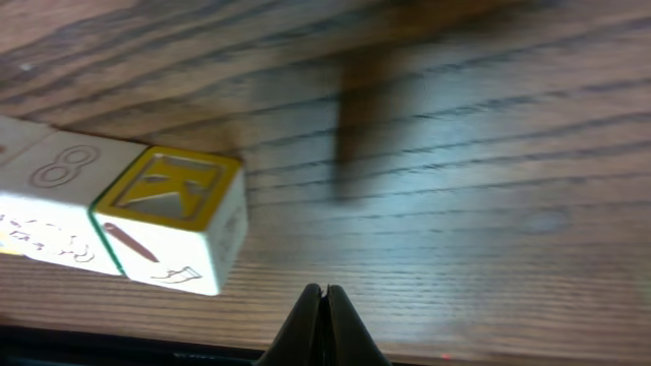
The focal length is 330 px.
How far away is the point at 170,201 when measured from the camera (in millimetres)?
86

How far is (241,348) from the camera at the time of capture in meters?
0.201

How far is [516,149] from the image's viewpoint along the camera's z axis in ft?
0.277

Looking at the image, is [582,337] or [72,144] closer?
[72,144]

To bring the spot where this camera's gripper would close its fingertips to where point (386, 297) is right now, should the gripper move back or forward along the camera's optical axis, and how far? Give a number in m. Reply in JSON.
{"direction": "forward", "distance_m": 0.044}

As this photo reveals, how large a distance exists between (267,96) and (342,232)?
5.4cm

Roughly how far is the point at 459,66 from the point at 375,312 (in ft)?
0.370

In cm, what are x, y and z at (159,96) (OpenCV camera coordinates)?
(-4.5, -2.4, 9.1)

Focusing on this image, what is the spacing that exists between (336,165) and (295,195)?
0.063ft

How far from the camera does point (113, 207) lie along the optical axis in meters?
0.082

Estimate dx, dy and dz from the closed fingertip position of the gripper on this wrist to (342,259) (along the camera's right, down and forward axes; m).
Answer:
(0.008, -0.005, 0.031)

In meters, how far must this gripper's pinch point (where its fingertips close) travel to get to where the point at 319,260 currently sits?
0.034

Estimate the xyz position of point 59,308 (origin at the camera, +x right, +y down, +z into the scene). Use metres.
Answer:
(-0.167, 0.081, 0.207)

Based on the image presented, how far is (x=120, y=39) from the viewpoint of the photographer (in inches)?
3.22

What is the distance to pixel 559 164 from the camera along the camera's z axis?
0.085 meters

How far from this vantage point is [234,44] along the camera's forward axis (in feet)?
0.257

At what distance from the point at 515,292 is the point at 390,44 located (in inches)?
4.11

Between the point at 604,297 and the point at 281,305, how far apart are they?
0.128m

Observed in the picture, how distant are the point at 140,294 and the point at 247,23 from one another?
160mm

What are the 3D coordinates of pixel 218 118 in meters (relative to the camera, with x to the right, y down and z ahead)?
(-0.029, -0.018, 0.093)

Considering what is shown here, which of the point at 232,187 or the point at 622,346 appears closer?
the point at 232,187

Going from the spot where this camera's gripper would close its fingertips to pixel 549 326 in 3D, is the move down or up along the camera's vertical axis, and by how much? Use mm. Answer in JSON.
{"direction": "down", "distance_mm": 25}

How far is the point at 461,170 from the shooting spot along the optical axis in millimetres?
91

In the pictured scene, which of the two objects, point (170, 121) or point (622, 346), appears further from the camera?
point (622, 346)

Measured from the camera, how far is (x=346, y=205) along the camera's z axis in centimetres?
10.7
